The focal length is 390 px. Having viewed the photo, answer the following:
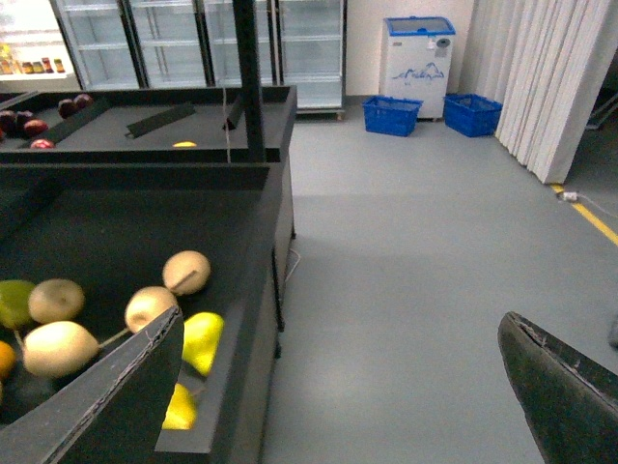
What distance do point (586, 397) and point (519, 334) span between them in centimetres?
2.1

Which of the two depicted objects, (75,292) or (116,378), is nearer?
(116,378)

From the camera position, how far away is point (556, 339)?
0.279ft

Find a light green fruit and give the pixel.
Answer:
[14,302]

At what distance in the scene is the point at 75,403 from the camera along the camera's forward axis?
2.60 inches

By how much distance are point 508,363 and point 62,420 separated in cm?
9.7

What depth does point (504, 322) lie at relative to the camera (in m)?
0.098

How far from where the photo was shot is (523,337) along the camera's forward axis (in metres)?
0.089

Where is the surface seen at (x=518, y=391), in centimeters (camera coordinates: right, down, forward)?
(5.0, 3.7, 9.1)

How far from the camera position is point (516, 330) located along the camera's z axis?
0.303ft

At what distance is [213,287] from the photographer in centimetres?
70.6

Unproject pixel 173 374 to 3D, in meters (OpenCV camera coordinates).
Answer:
(-0.033, 0.033, 0.093)

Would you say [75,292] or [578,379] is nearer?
[578,379]

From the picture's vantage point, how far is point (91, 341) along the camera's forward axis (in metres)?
0.583

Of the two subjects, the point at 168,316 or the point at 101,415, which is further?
the point at 168,316

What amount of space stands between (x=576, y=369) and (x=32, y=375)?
2.344ft

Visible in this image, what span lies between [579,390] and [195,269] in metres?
0.669

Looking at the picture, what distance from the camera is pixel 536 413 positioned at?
0.279 ft
